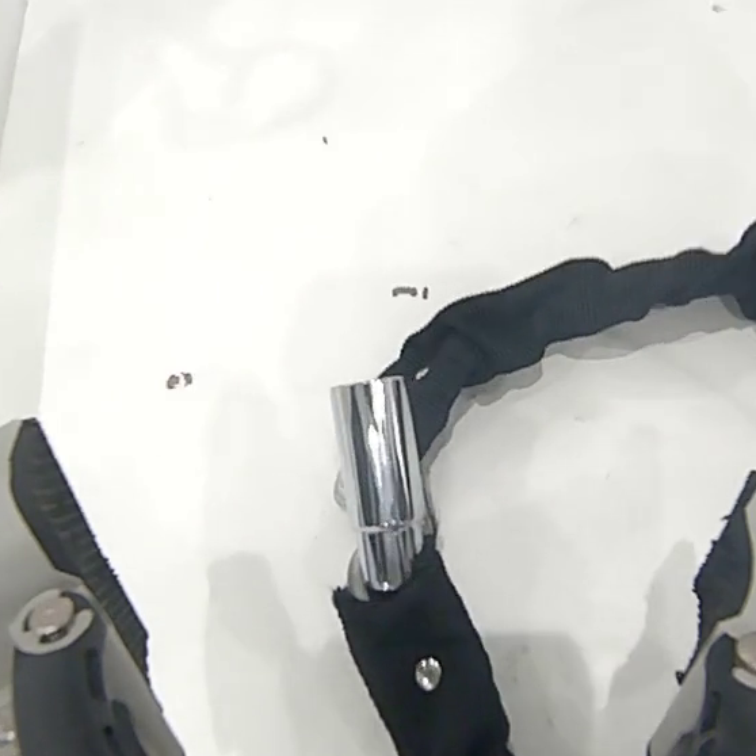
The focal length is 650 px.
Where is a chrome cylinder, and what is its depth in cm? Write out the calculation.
Pixel: (382, 478)
Edges: (360, 383), (399, 587)
Size in the image = √((399 − 360)² + (587 − 383)²) = 208 px
Real size ≈ 4.7 cm
Distance = focal length × real size ÷ size in the image = 650 × 4.7 ÷ 208 = 14.7 cm
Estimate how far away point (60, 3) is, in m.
0.309
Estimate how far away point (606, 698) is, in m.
0.150
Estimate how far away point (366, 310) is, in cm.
20.4
